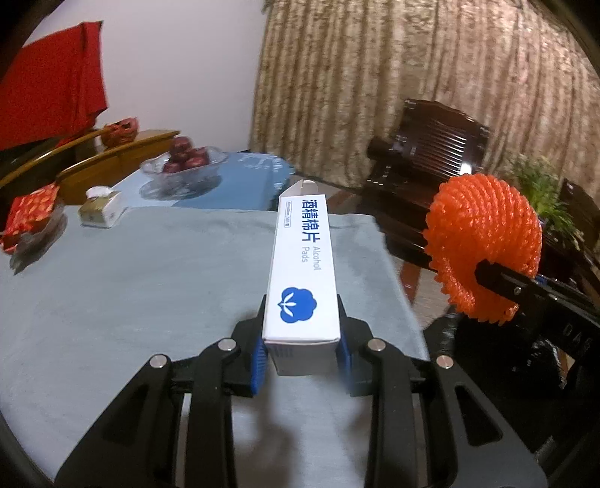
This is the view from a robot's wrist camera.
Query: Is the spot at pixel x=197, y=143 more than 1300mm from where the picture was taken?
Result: Yes
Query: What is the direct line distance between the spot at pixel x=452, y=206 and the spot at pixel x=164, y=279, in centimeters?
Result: Around 36.9cm
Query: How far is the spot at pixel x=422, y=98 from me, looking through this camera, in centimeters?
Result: Around 135.2cm
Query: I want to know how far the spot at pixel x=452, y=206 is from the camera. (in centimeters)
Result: Around 10.3cm
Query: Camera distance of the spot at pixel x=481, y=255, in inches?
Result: Around 3.9in
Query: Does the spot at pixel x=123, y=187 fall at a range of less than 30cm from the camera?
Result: No
